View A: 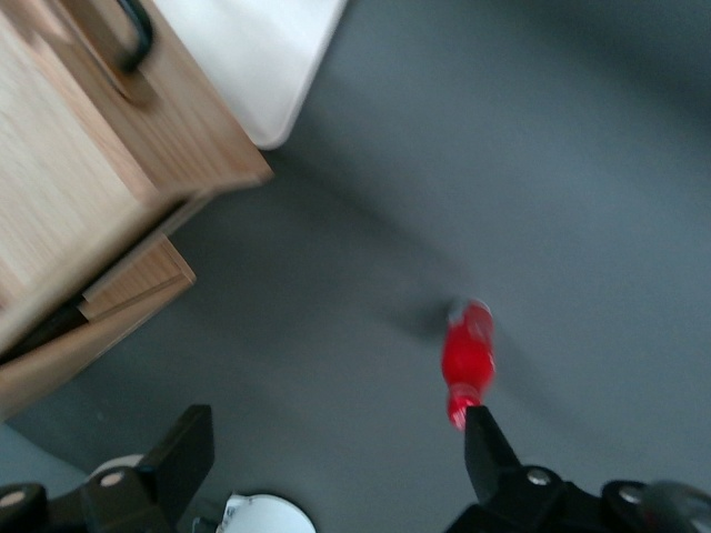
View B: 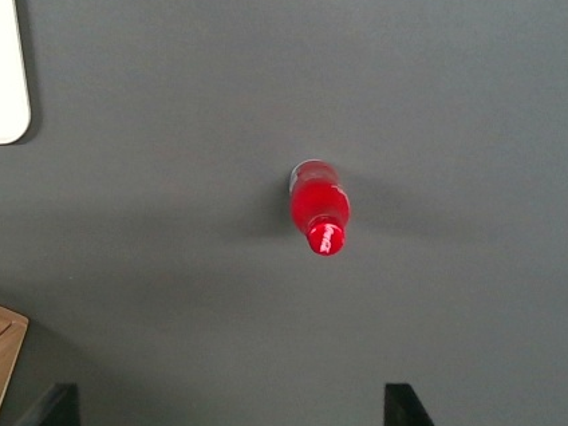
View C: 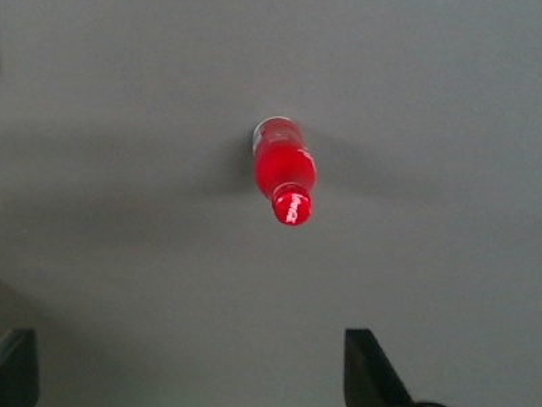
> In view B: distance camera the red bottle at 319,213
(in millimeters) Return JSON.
{"value_mm": 413}
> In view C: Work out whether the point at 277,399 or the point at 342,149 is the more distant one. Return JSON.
{"value": "point at 277,399"}
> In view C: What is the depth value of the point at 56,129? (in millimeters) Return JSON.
{"value_mm": 539}
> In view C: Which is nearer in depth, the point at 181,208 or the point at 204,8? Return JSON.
{"value": "point at 204,8"}
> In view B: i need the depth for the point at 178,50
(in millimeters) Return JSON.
{"value_mm": 531}
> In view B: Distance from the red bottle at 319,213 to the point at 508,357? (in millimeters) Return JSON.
{"value_mm": 375}
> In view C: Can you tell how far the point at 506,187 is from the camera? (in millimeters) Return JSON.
{"value_mm": 598}
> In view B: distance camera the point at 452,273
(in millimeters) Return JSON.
{"value_mm": 605}
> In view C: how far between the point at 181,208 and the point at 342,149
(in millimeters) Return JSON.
{"value_mm": 189}
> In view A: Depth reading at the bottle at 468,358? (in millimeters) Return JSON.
{"value_mm": 403}
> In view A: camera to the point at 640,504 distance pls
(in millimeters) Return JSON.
{"value_mm": 85}
